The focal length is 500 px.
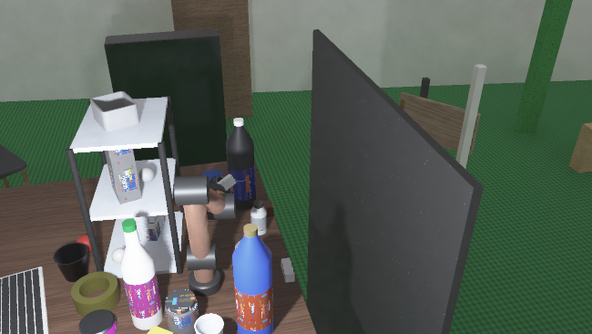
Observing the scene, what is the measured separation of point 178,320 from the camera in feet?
3.850

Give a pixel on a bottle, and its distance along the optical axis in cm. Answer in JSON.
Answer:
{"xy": [253, 287], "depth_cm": 110.9}

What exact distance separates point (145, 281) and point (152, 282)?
0.024 m

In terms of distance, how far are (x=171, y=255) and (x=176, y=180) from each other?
39.4cm

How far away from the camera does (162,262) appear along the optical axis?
1422mm

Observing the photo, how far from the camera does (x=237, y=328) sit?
4.062 feet

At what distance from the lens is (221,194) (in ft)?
4.231

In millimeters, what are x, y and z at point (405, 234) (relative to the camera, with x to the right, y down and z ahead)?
(263, 163, 1218)

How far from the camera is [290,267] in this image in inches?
54.46

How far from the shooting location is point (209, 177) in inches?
64.07

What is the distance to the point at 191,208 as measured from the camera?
116.2 centimetres

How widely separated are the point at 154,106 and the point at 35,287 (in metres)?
0.580

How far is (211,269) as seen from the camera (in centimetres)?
130.4

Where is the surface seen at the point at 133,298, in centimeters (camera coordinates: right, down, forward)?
(-38.5, 31.2, 117.6)

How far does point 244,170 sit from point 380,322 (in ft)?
2.000
